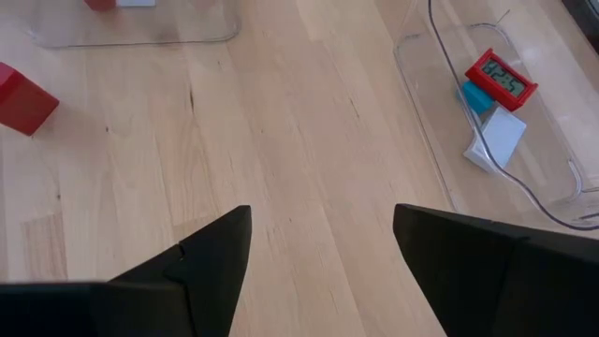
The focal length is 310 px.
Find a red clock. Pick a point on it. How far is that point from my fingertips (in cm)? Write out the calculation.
Where the fingertips would meet: pixel (327, 220), depth ≈ 10.9 cm
Red clock: pixel (506, 85), depth ≈ 30.9 cm
Ahead = object depth − fingertip depth = 30.9 − 10.9 = 20.0 cm
Right of the fingertips ≈ 20.3 cm
Down from the fingertips ≈ -10.3 cm
Straight-line distance = √(ahead² + right² + down²) = √(20.0² + 20.3² + (-10.3)²) = 30.3 cm
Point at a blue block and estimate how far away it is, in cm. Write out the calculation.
Position in the image: (481, 101)
Edges: (463, 84), (488, 109)
Size in pixels = √((488 − 463)² + (109 − 84)²) = 35 px
Real size ≈ 3.6 cm
Distance from the camera = focal length × real size / size in pixels = 310 × 3.6 / 35 = 31.9 cm
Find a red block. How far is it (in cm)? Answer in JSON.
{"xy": [28, 104], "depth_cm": 28.4}
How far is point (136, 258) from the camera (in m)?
0.27
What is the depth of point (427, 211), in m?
0.09
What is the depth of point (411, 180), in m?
0.31
